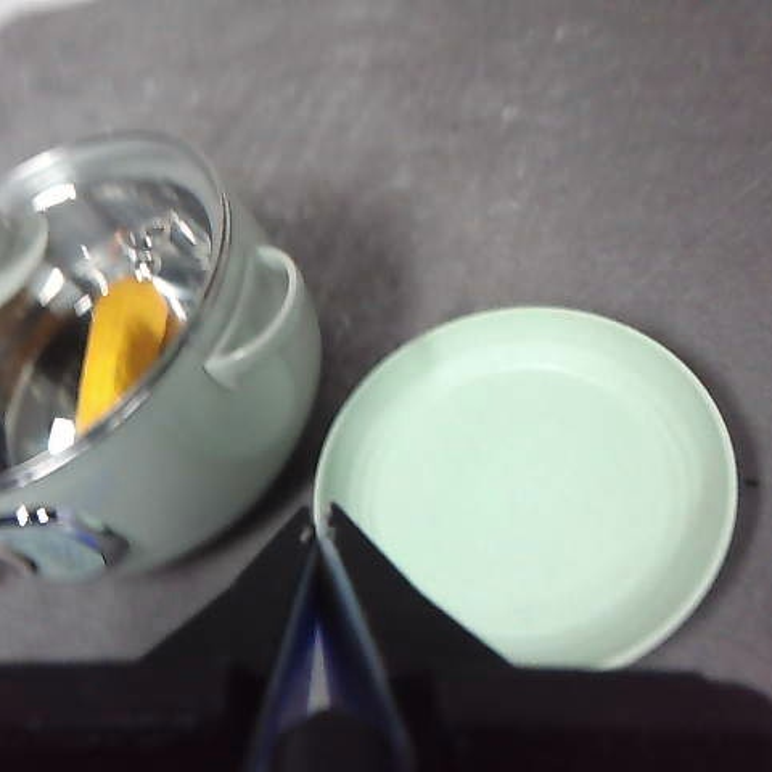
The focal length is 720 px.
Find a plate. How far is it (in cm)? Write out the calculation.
Pixel: (534, 459)
Opposite edges: (389, 356), (704, 592)
Size in the image = √((704 − 389)² + (592 − 356)²) = 394 px
Physical size ≈ 19.7 cm
Distance from the camera = focal length × physical size / size in the image = 720 × 19.7 / 394 = 36.0 cm
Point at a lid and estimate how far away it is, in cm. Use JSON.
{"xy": [55, 288], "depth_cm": 48.1}
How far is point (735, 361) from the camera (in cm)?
36.5
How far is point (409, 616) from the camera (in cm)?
9.0
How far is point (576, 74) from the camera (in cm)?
51.6
